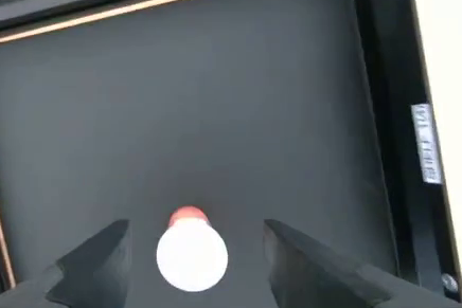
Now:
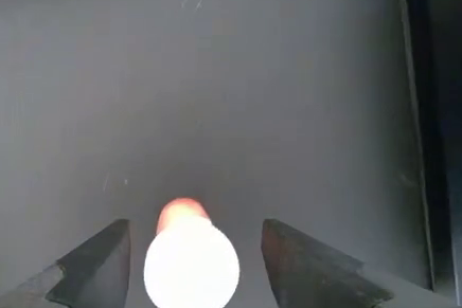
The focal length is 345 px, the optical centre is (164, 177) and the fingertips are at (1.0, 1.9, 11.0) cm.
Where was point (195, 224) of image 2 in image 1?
[194, 222]
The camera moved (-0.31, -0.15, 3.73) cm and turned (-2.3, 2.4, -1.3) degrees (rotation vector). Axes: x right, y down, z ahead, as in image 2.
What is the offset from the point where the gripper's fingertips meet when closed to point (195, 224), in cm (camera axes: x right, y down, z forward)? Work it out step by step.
In image 1: (194, 222)
Lens distortion: small
With the camera's turn undone = (194, 222) rotated by (2.3, -2.4, 1.3) degrees = (179, 208)
Parallax in x = 179 - 195 = -16 px
Pixels from centre = 179 - 164 = 15 px
Depth = (focal length × move right - pixels from centre × move ahead) / parallax = (345 × (-0.31) - 15 × 3.73) / (-16) = (-106.95 - 55.95) / (-16) = -162.9 / (-16) = 10.2 cm
Right of the camera = (x - centre x) × depth / focal length = (195 - 164) × 10.2 / 345 = 0.9 cm
Down from the camera = (y - centre y) × depth / focal length = (224 - 177) × 10.2 / 345 = 1.4 cm
Offset = (right, down, depth) - fingertips = (0.9, 1.4, 10.2) - (1.0, 1.9, 11.0) = (-0.1, -0.5, -0.8) cm
Between the fingers? yes
